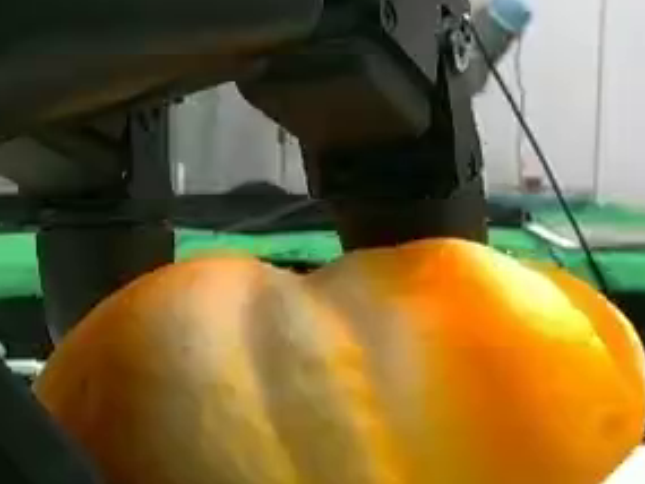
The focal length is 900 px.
Distance from camera: which is greater, the spot at <634, 12> or the spot at <639, 245>? Reply in plain English.
That would be the spot at <634, 12>.
Distance from camera: which is greater, the spot at <621, 277> or the spot at <621, 179>? Reply in plain English.
That would be the spot at <621, 179>.
Estimate the distance between the camera and the spot at <580, 21>. Answer in metres. Reply in plain English.
Its depth is about 2.24 metres.
how far away is the spot at <639, 245> from the spot at <580, 21>
Answer in metres. Reply in plain English.
Just about 1.49 metres.
